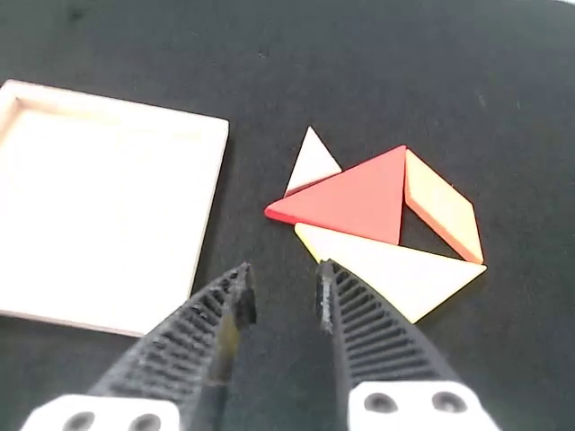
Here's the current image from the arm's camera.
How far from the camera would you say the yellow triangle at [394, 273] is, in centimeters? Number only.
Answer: 20
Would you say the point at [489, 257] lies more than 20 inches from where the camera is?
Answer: no
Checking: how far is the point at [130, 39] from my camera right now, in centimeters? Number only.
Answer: 25
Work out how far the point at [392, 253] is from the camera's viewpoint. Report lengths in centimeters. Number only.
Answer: 21
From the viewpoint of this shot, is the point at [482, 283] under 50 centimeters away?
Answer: yes
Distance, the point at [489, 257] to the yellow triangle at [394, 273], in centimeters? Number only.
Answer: 5
